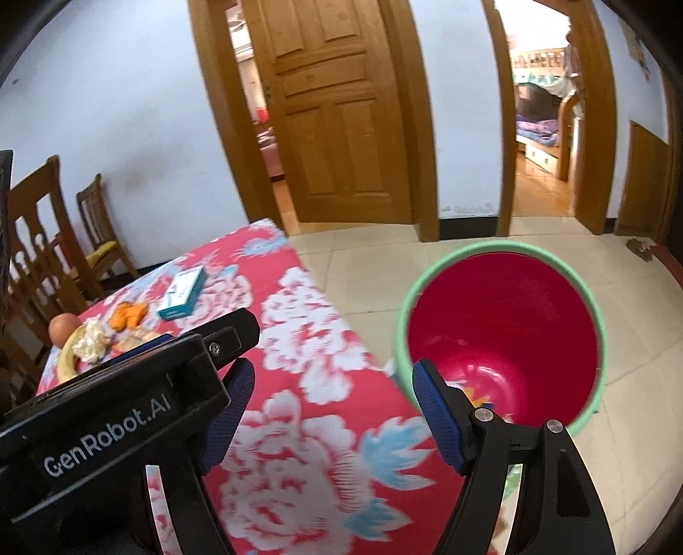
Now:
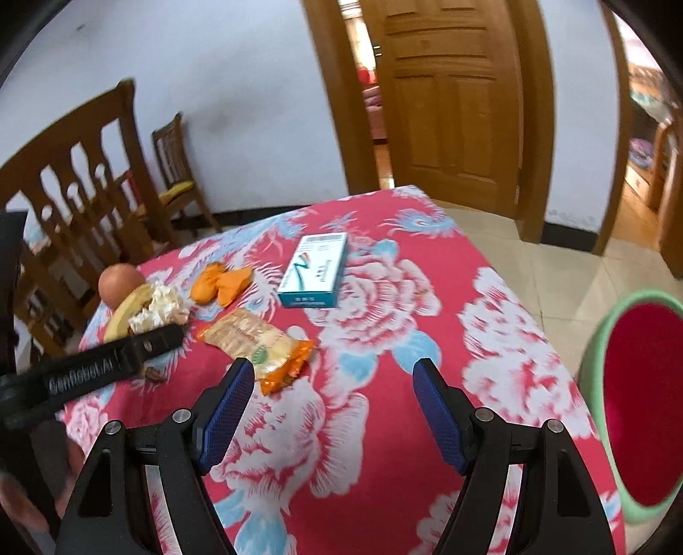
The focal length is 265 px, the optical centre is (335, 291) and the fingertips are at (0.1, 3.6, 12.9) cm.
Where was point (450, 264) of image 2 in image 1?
[269, 271]
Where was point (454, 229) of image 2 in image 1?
[282, 246]
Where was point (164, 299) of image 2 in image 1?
[93, 328]
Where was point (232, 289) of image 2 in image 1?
[135, 316]
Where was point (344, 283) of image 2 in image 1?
[199, 299]
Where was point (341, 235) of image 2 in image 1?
[199, 267]
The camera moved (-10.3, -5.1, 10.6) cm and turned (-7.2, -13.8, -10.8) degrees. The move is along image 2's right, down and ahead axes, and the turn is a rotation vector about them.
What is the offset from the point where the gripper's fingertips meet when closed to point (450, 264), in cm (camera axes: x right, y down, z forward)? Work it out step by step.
In image 1: (269, 271)
Lens distortion: too large to triangulate
Depth by eye ~ 23.0 cm
Right of the camera ~ 10.8 cm
Down from the camera ~ -2.5 cm
From the fingertips = (right, down, depth) - fingertips = (10.8, -2.5, 23.0) - (0.1, 3.6, 12.9) = (10.7, -6.1, 10.1) cm
If I closed now, would that point be between the fingertips? no
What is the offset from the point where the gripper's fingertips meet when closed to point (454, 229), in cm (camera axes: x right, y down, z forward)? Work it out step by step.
In image 1: (282, 246)
Lens distortion: too large to triangulate
Depth by eye ~ 27.1 cm
Right of the camera ~ 13.5 cm
Down from the camera ~ -7.0 cm
From the fingertips = (right, down, depth) - fingertips = (13.5, -7.0, 27.1) - (0.1, 3.6, 12.9) = (13.4, -10.6, 14.2) cm
If I closed now, would that point be between the fingertips? no
